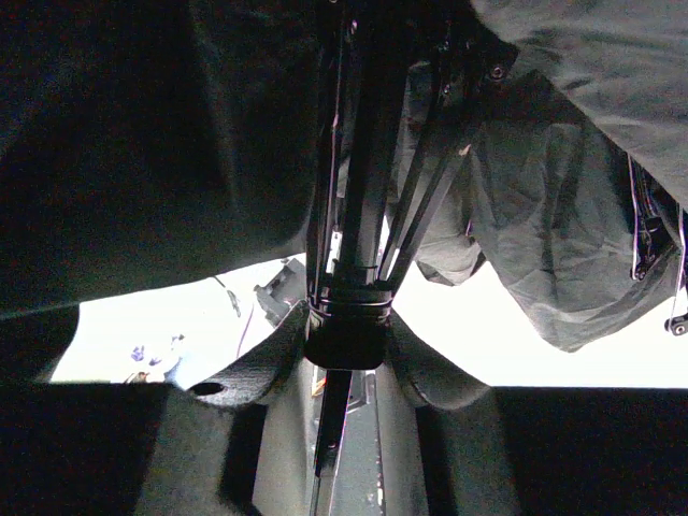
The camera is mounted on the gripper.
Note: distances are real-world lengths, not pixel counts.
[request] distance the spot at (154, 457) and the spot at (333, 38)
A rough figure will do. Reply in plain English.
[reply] Somewhere around 0.09 m.
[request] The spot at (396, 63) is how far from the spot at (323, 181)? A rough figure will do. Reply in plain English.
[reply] Just about 0.03 m.
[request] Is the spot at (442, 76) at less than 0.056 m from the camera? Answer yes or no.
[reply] No
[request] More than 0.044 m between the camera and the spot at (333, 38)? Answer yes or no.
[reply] Yes
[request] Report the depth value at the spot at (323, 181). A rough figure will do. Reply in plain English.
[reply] 0.11 m, roughly.
